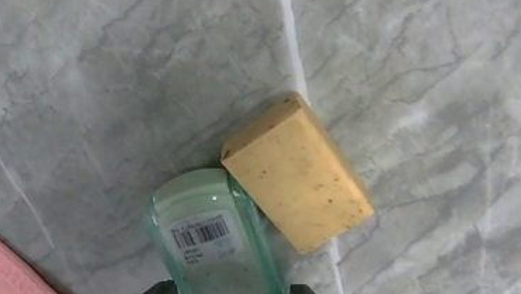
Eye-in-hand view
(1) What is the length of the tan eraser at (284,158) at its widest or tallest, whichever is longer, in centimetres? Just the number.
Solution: 3
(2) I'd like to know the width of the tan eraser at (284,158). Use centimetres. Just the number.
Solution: 2
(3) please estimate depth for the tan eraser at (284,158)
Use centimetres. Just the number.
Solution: 12
